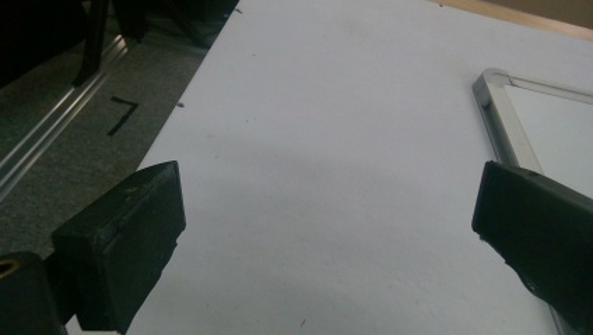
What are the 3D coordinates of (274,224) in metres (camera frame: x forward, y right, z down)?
(0.146, -0.011, 0.027)

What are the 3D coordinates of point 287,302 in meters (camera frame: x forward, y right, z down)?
(0.126, -0.004, 0.056)

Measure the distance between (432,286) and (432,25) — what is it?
26.8 cm

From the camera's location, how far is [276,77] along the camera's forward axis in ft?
0.692

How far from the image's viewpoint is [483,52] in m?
0.291

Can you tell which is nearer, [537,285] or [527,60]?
[537,285]

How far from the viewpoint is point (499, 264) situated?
155 millimetres

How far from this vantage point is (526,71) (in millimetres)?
284

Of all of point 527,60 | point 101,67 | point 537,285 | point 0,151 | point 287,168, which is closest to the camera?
point 537,285

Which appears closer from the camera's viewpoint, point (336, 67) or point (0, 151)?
point (336, 67)

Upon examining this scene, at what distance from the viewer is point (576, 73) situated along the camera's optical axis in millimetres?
301

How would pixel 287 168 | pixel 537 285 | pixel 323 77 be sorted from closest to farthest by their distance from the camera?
pixel 537 285 → pixel 287 168 → pixel 323 77

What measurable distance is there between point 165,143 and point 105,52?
1.192m

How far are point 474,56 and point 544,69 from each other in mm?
76

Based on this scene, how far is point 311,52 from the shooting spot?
0.236 metres

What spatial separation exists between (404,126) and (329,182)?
0.077 meters

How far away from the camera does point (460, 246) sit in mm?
157

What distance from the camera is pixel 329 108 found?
0.202 m

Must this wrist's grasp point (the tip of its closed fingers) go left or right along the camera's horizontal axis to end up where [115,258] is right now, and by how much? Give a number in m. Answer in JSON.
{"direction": "left", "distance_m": 0.045}

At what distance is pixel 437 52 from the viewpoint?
0.274 metres

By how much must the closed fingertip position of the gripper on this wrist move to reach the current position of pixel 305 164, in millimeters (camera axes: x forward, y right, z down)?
(59, -5, -4)

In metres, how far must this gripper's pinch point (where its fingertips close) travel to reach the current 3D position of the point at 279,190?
0.050

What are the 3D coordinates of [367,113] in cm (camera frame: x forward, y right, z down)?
(20.6, 4.8, -3.7)

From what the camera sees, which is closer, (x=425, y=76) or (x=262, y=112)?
(x=262, y=112)

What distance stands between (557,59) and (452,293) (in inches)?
12.26

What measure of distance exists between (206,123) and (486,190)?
0.141m

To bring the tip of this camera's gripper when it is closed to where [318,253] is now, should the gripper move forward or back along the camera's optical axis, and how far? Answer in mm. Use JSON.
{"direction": "forward", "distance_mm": 29}
